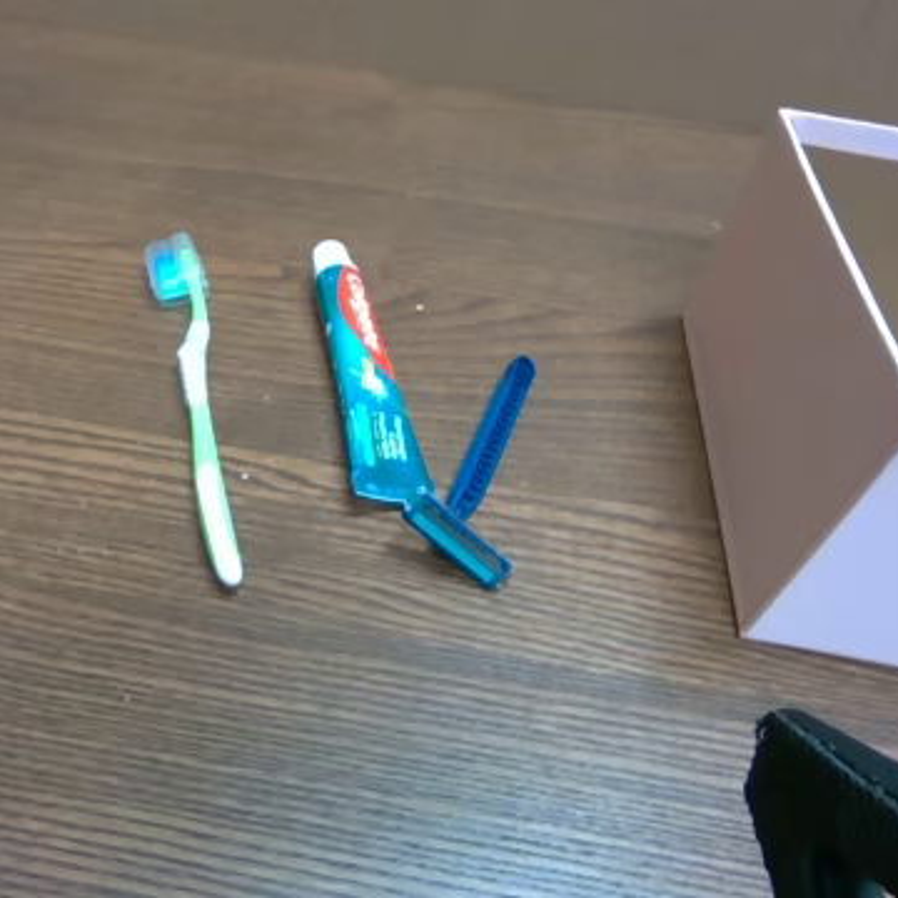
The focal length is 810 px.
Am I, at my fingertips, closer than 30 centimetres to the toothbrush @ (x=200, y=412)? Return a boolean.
True

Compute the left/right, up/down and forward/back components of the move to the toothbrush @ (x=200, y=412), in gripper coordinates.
6.1 centimetres left, 5.1 centimetres down, 21.4 centimetres forward

